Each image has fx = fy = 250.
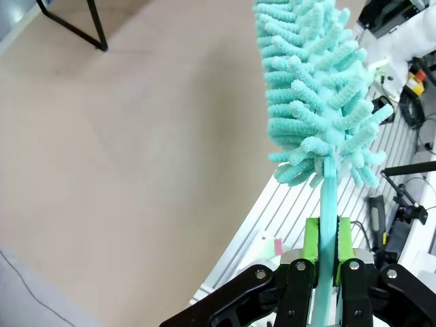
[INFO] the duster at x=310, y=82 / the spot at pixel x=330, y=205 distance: 7.7 cm
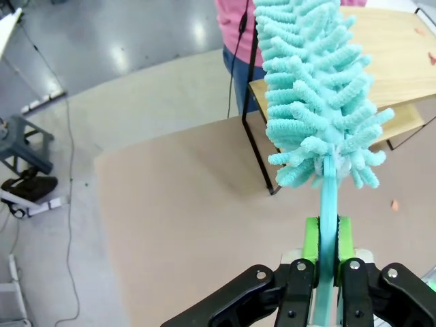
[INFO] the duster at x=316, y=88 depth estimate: 14.1 cm
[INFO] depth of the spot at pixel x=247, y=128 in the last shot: 64.3 cm
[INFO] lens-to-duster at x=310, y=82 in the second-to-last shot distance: 14.1 cm
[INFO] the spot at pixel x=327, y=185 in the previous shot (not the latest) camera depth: 13.8 cm
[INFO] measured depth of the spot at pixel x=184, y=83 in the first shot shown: 42.5 cm
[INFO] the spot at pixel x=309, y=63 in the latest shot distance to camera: 14.7 cm
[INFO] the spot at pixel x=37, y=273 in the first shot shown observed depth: 26.7 cm
